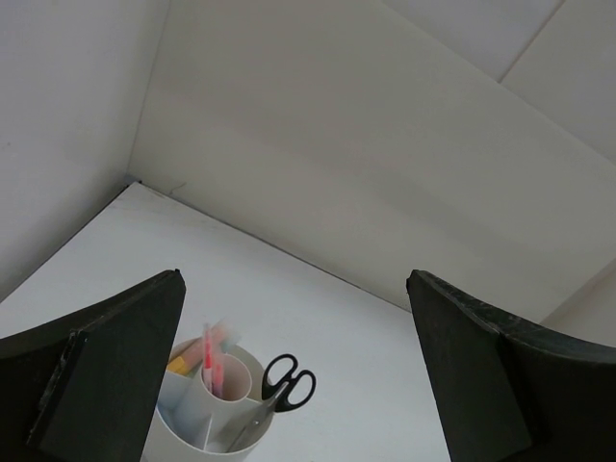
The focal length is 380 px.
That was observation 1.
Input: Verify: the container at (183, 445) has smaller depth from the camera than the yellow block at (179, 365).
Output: yes
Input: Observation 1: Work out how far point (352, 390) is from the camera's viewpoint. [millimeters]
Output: 673mm
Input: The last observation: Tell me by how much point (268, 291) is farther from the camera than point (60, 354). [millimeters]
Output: 691mm
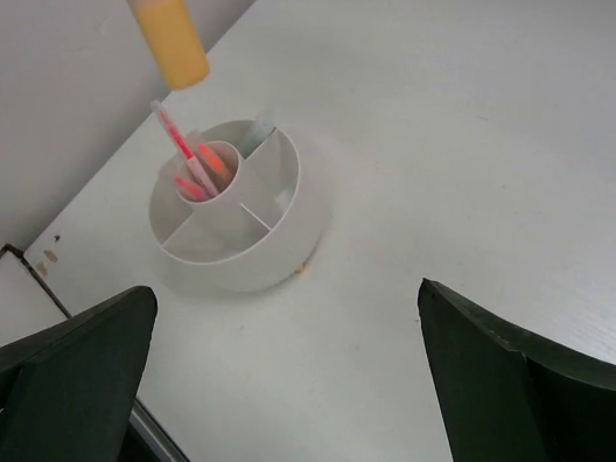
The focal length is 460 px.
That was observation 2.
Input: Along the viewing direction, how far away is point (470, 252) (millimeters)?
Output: 400mm
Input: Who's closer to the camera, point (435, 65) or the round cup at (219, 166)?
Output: the round cup at (219, 166)
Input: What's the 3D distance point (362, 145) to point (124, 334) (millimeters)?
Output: 398mm
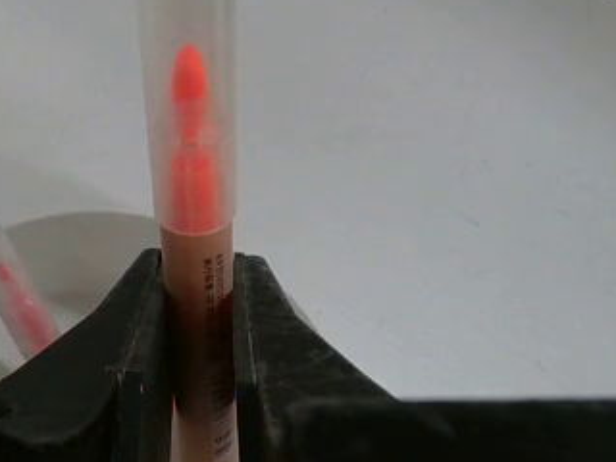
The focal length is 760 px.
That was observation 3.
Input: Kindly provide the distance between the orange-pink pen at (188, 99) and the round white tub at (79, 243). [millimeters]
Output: 142mm
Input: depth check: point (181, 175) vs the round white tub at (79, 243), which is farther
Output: the round white tub at (79, 243)
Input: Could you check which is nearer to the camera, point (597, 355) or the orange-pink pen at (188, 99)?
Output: the orange-pink pen at (188, 99)
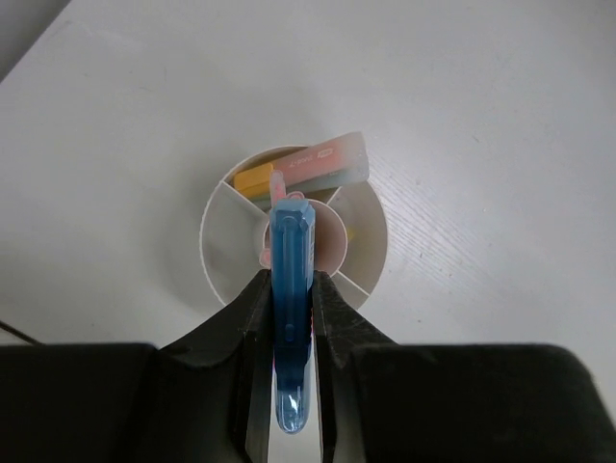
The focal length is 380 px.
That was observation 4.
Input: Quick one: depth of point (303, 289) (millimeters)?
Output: 117mm
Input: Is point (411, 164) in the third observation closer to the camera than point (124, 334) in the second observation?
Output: no
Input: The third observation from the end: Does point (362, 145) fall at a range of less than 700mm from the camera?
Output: yes
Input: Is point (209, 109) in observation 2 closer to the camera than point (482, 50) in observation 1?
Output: yes
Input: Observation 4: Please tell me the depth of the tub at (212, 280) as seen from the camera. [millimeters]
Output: 271mm
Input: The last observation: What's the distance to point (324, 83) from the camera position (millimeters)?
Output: 382mm
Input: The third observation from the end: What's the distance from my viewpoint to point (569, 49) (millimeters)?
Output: 459mm
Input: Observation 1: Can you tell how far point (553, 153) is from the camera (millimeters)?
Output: 804mm
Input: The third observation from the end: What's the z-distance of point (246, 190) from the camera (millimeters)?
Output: 383mm
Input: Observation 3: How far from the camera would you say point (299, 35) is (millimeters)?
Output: 424mm
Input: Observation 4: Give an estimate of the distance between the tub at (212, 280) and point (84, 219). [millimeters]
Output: 156mm
